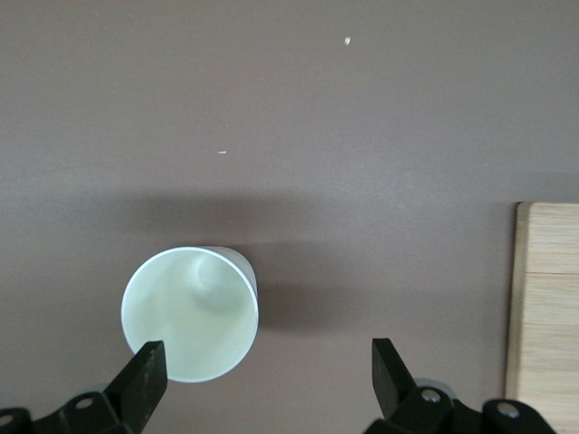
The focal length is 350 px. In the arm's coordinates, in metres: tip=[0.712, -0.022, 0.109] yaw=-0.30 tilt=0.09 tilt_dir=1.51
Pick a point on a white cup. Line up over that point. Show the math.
White cup: at (190, 298)
Spot straight below the gripper: (279, 291)
Gap right in the picture: about -0.068 m
Gap up in the picture: about -0.004 m
Picture right, in the arm's axes = (cos(yaw), sin(yaw)) = (cos(-0.30), sin(-0.30)) = (0.955, -0.296)
Picture up, in the arm's axes = (-sin(yaw), cos(yaw)) = (0.296, 0.955)
Move = gap right * picture right + gap up * picture up = -0.068 * (0.955, -0.296) + (-0.004) * (0.296, 0.955) = (-0.066, 0.016) m
New position = tip + move = (0.712, -0.022) + (-0.066, 0.016) = (0.646, -0.006) m
Distance to move = sqrt((-0.066)^2 + 0.016^2) = 0.068 m
Lined up already (within 0.02 m)? 0.068 >= 0.02, so no
